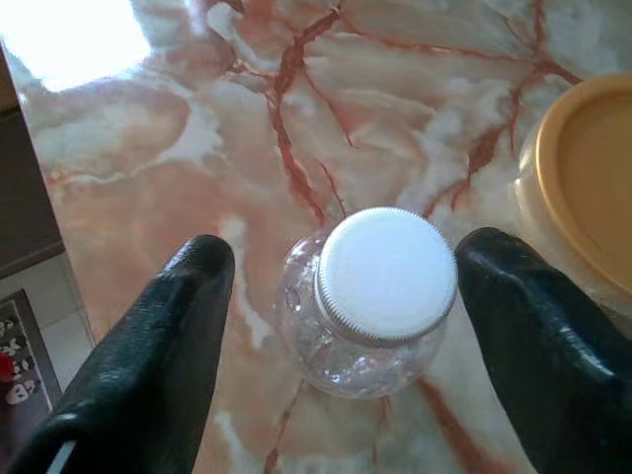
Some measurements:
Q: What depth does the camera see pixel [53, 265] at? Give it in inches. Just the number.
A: 36.8
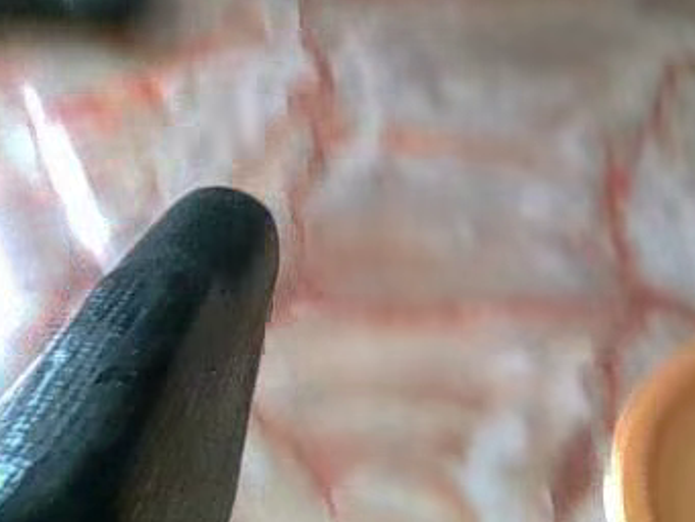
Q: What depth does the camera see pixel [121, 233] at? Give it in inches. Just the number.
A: 14.6
